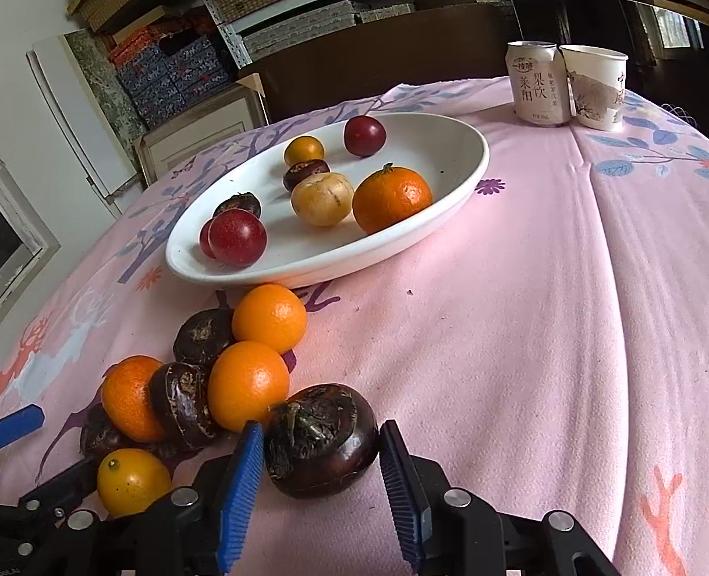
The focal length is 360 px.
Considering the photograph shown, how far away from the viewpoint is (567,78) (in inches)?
10.84

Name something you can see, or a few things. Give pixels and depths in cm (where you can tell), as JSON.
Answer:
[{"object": "separate dark chestnut", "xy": [321, 441], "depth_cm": 10.6}, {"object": "paper cup", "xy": [597, 91]}, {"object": "white dish", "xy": [460, 176]}, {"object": "can", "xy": [539, 85], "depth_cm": 28.5}, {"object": "bench", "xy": [582, 321], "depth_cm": 13.9}]

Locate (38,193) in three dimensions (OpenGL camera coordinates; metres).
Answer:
(-1.155, 0.419, -0.924)

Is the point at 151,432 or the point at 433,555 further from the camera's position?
the point at 151,432

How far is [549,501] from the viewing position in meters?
0.090

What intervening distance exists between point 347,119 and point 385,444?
0.464m

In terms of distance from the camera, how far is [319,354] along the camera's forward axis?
6.89 inches

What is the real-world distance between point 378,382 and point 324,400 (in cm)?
4.0

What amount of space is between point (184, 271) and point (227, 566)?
0.185 m

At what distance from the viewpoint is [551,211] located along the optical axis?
20.3 centimetres

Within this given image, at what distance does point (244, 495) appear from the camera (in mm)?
77

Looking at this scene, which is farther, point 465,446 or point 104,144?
point 104,144

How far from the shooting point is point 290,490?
0.108 m

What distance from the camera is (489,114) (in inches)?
14.27

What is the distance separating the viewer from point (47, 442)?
0.603ft

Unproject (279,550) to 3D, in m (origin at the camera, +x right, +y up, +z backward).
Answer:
(-0.026, -0.096, -0.105)

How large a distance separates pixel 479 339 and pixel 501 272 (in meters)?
0.047

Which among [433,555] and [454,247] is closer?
[433,555]
